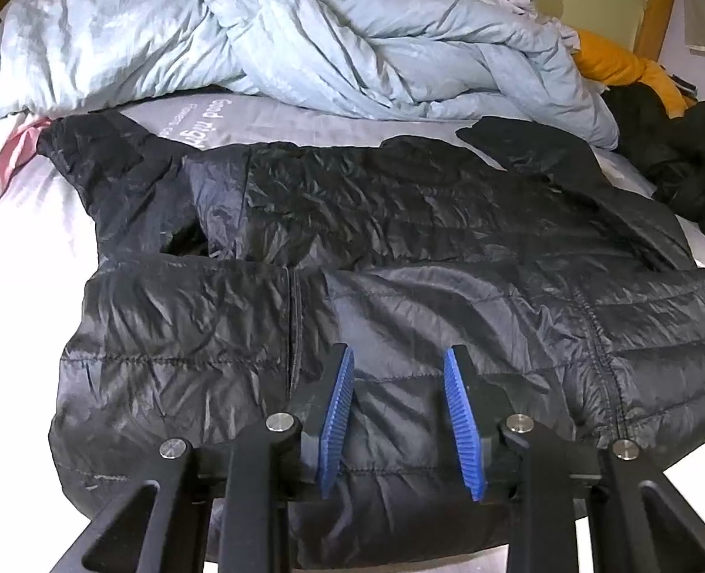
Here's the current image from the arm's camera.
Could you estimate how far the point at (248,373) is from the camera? approximately 14.1 cm
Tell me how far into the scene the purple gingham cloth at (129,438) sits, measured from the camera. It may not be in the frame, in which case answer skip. skip
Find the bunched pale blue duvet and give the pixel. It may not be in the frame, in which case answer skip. (279,40)
